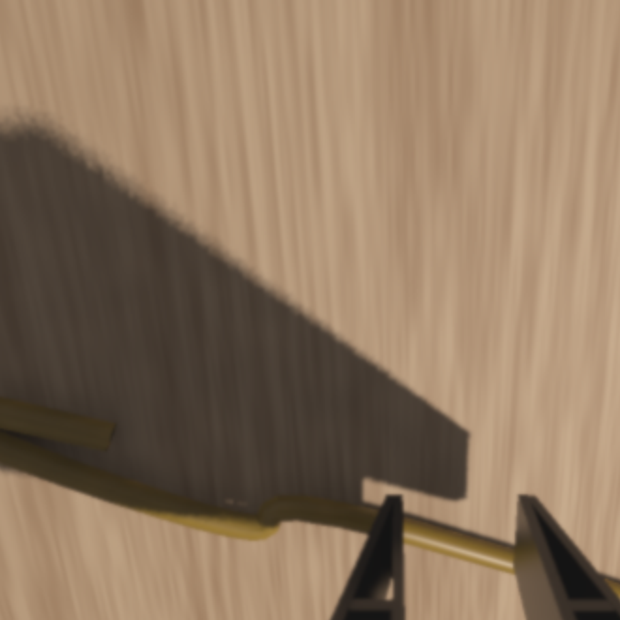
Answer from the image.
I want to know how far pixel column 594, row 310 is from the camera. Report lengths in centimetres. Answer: 11.9cm
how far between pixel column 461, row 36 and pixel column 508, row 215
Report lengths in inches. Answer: 1.3in
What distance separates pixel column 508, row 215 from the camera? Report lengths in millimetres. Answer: 112mm
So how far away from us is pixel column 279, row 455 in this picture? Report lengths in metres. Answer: 0.126m
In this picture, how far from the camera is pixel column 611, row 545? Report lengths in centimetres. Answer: 13.9cm
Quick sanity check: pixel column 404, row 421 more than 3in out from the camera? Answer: yes
